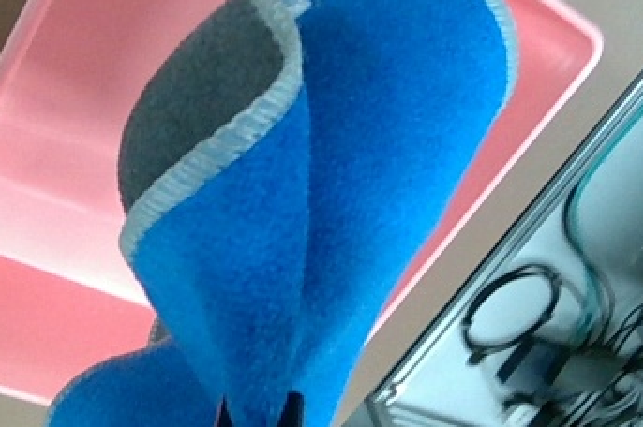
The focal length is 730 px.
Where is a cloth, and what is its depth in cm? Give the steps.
Pixel: (310, 180)
Edge pixels: (122, 142), (393, 287)
Span in the image = √((393 - 122)² + (287 - 142)²) = 307 px
Actual span ≈ 6.6 cm
Depth = focal length × actual span / span in the image = 730 × 6.6 / 307 = 15.7 cm
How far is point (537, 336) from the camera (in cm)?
158.8
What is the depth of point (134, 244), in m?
0.137
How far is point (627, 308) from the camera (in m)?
1.607
